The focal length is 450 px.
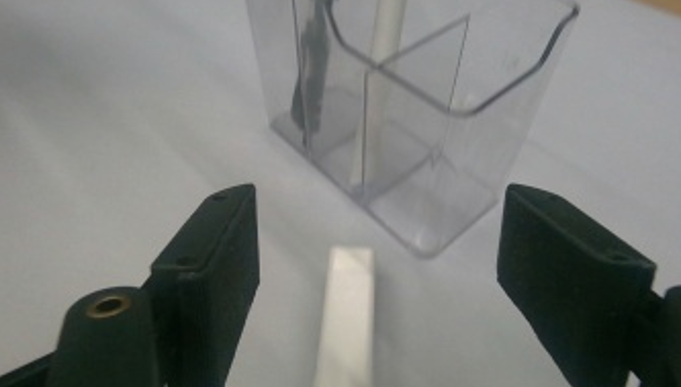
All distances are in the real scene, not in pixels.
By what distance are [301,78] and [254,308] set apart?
10.2 cm

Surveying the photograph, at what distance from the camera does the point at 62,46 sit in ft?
1.036

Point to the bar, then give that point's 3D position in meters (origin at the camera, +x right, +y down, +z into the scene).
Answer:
(346, 332), at (0.002, 0.050, 0.162)

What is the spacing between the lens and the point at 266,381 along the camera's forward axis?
17.1cm

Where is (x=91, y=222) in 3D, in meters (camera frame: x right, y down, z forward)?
(-0.124, 0.014, 0.218)

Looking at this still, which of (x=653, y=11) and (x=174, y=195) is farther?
(x=653, y=11)

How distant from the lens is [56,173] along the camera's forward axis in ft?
0.785

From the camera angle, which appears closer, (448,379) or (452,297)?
(448,379)

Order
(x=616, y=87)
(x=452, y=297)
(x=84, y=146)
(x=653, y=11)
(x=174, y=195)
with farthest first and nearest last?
(x=653, y=11), (x=616, y=87), (x=84, y=146), (x=174, y=195), (x=452, y=297)

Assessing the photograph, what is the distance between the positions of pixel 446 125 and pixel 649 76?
0.231 meters

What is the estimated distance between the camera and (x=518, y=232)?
0.090 metres

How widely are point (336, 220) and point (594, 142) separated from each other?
0.509ft

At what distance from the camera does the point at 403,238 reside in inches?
8.04

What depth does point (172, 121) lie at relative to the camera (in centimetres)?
26.5

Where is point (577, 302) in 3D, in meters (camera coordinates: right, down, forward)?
(0.039, 0.018, 0.074)

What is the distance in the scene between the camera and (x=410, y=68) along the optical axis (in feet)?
0.576

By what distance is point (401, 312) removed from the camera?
189 millimetres

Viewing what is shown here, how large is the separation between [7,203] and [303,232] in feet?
0.512
